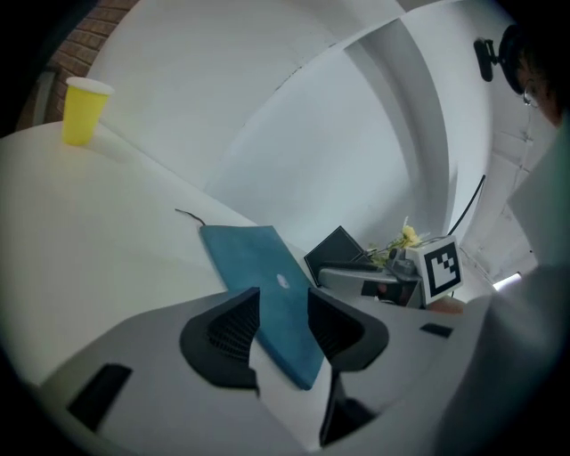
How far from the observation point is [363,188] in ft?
1.69

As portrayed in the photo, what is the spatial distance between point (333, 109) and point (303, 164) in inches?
7.93

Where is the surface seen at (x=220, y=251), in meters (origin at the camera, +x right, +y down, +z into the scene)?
(-0.078, 0.033, 0.153)

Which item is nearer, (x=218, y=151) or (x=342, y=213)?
(x=218, y=151)

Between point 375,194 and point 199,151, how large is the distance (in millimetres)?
671

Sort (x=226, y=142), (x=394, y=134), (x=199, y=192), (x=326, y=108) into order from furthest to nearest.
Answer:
1. (x=394, y=134)
2. (x=326, y=108)
3. (x=199, y=192)
4. (x=226, y=142)

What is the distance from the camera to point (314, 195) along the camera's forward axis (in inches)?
19.09

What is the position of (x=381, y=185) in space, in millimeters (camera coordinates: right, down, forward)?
(446, -181, 527)

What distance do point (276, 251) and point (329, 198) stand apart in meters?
0.36

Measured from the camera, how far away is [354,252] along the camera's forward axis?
239 mm

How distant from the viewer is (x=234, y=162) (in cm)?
21.1

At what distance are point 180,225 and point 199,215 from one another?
0.04 m

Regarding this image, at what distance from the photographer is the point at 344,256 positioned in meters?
0.25

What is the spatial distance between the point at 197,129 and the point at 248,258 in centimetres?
21.9

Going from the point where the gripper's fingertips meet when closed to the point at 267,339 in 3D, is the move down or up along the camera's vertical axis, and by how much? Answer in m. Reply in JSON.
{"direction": "down", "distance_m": 0.059}

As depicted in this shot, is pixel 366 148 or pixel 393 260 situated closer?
pixel 393 260

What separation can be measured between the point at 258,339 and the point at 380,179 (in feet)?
2.24

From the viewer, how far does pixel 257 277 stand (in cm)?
16.5

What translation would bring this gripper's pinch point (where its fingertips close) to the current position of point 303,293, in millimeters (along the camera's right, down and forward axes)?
(22, 57, 92)

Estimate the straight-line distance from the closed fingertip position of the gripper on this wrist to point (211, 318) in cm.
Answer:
7.5

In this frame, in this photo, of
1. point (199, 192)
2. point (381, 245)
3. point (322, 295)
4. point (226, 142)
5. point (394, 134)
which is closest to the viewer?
point (322, 295)

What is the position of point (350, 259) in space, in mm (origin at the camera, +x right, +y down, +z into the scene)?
(128, 68, 241)

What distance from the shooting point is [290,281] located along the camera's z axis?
7.99 inches

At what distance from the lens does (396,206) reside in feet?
2.08

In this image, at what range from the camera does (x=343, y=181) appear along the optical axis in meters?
0.48

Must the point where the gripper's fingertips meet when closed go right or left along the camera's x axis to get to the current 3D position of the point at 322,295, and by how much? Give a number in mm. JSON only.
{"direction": "right", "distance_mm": 18}

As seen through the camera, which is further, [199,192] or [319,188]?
[319,188]
